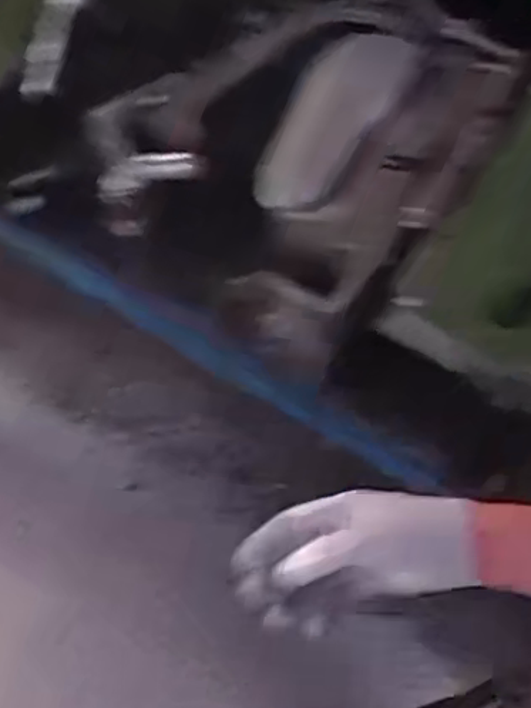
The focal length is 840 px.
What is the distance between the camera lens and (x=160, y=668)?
4.538 ft

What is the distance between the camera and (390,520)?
1.792 feet

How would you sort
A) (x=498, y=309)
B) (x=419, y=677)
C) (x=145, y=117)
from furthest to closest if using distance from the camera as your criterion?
(x=419, y=677) > (x=145, y=117) > (x=498, y=309)

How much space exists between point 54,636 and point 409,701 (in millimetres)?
602

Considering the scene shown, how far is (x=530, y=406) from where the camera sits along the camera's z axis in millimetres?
764

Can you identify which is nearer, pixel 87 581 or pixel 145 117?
pixel 145 117

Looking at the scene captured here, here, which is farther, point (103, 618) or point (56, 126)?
point (103, 618)

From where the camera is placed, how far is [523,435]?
0.81 m

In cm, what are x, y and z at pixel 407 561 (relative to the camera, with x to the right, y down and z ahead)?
(9.1, 13.3, 52.9)

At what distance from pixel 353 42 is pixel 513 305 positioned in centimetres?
33.7

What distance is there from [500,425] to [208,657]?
794mm

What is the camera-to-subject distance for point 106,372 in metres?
1.67

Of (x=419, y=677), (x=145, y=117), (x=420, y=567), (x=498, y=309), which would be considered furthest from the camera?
(x=419, y=677)

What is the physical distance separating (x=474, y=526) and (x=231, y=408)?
0.98 metres

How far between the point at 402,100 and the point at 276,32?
0.510ft

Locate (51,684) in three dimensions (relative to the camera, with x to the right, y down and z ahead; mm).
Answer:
(-353, 546, 1367)

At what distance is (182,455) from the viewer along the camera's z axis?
1.53 m

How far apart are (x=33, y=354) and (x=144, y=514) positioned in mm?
397

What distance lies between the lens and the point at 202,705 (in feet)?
4.45

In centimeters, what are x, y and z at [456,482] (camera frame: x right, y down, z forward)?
(19.3, 12.9, 83.8)

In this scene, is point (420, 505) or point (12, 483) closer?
point (420, 505)

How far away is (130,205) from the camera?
33.51 inches

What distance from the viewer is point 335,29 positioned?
2.996 feet
